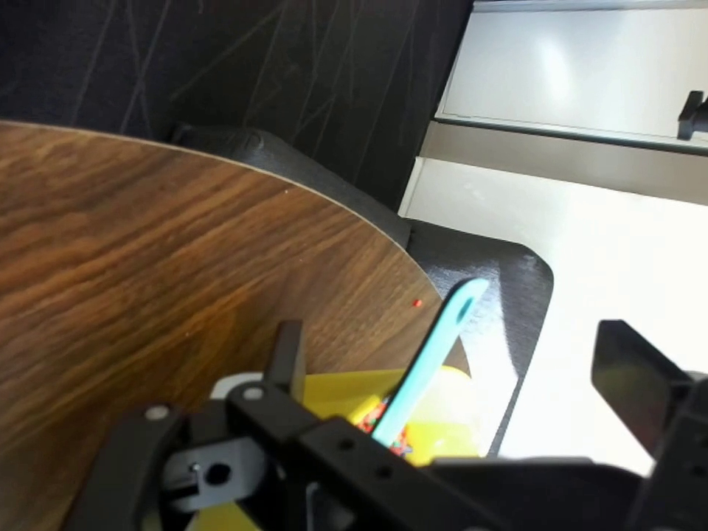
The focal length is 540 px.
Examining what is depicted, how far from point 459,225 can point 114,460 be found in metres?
1.990

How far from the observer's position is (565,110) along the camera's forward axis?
1919mm

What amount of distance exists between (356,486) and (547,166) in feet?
6.590

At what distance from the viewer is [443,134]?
216.0 centimetres

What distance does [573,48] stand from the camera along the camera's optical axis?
192.9 centimetres

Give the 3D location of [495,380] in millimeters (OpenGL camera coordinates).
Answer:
(379, -310, -1452)

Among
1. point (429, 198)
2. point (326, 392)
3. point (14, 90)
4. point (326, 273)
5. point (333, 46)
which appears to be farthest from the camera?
point (429, 198)

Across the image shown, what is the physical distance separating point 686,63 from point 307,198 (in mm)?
1954

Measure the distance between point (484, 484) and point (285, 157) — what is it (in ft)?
3.290

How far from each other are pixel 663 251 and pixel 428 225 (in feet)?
2.432

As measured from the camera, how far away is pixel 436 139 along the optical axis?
2.170 m

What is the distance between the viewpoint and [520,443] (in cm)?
180.6

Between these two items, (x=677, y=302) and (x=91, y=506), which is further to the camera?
(x=677, y=302)

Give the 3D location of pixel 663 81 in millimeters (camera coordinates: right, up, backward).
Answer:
(999, 595, -1759)

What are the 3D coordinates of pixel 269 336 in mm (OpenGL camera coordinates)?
(-35, -29, -220)

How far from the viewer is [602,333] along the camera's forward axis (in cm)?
15.7

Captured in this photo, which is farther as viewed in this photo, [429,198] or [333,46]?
[429,198]

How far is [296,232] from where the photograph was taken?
216 mm

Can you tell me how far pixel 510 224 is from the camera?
193.7cm

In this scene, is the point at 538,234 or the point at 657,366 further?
the point at 538,234

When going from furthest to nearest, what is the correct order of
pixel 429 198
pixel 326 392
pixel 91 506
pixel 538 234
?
pixel 429 198, pixel 538 234, pixel 326 392, pixel 91 506

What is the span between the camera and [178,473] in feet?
0.341

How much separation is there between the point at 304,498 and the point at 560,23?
221.3 cm
